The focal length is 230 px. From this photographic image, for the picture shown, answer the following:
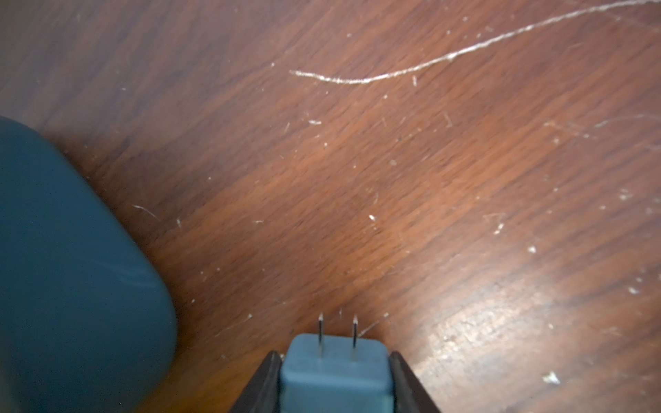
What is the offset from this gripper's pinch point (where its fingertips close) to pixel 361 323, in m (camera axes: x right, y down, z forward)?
(0.013, -0.011, 0.004)

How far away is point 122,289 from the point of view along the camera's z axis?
89 millimetres

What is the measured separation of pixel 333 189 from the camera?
0.311 feet

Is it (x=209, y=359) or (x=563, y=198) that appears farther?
(x=209, y=359)

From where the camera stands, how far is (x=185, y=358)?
11.3cm

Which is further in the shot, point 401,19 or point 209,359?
point 209,359

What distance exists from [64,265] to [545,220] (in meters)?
0.170

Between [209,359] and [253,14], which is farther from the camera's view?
[209,359]

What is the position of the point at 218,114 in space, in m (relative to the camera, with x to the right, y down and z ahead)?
(-0.047, -0.043, 0.097)

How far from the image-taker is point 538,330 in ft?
0.299

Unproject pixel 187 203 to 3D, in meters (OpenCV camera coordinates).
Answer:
(-0.064, -0.008, 0.103)

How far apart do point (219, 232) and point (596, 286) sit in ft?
0.497

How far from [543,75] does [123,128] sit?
6.62 inches

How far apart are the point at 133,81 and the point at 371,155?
0.349ft

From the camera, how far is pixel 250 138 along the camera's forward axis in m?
0.097

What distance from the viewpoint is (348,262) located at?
0.097 meters

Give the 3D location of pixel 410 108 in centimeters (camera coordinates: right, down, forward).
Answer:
(3.0, -4.1, 8.8)

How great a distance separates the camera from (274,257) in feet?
0.332

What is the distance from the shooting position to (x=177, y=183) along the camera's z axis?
103 millimetres

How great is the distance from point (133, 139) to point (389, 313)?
0.133 m

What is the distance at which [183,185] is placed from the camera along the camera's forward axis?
4.05 inches

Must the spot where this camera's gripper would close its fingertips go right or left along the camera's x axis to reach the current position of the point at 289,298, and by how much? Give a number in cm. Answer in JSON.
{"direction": "left", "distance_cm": 1.8}

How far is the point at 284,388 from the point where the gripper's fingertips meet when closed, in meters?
0.027

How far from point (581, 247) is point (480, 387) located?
64 mm
